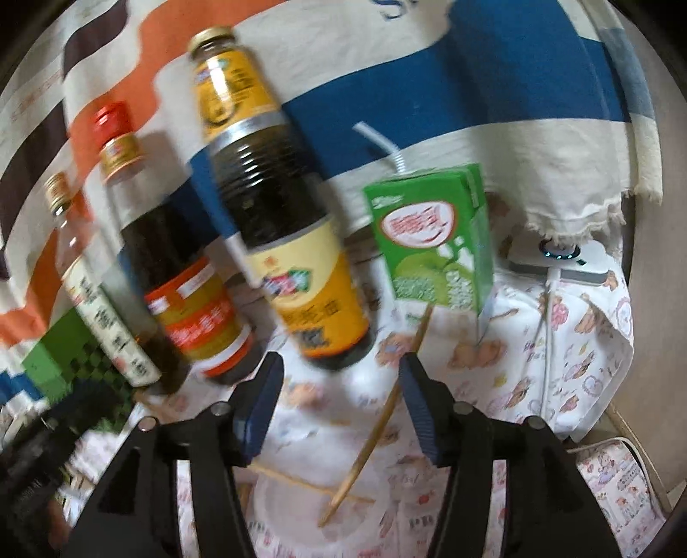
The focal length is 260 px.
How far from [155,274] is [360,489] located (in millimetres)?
202

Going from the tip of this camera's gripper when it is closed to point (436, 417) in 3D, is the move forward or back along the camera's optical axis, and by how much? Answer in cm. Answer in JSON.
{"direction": "back", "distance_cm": 5.5}

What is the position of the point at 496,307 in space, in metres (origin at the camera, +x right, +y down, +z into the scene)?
(0.112, 0.013, 0.168)

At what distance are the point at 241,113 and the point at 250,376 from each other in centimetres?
19.4

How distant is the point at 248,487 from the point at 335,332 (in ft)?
0.44

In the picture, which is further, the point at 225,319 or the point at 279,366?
the point at 225,319

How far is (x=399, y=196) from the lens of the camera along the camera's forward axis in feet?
0.44

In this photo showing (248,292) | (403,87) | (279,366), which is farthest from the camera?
(248,292)

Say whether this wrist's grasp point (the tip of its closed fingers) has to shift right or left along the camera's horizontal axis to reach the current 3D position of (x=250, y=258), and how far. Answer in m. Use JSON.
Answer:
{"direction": "left", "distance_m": 0.054}

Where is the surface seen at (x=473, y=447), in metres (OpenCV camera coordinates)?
(0.037, 0.044, 0.057)

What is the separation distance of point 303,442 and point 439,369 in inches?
4.29

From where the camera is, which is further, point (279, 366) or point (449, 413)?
point (279, 366)

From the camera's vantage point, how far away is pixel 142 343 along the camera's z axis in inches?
7.53

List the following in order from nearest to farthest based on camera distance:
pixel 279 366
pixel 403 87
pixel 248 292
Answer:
pixel 279 366 < pixel 403 87 < pixel 248 292

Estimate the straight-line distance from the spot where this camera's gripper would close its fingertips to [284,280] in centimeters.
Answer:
5.5

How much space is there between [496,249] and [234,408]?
0.24m

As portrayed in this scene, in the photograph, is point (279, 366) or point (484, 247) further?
point (484, 247)

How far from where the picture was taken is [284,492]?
14.5 centimetres

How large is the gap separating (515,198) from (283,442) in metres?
0.22

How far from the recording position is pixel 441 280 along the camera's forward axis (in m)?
0.15

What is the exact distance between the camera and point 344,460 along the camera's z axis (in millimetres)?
148

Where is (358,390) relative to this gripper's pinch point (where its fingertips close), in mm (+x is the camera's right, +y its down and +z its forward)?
(10, 31, 38)

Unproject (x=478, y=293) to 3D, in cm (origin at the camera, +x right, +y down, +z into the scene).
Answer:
(7.8, 0.2, 13.6)

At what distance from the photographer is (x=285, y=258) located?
137 mm

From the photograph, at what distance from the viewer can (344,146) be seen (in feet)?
0.52

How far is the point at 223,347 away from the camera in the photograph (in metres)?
0.19

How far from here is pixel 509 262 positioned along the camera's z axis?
192 mm
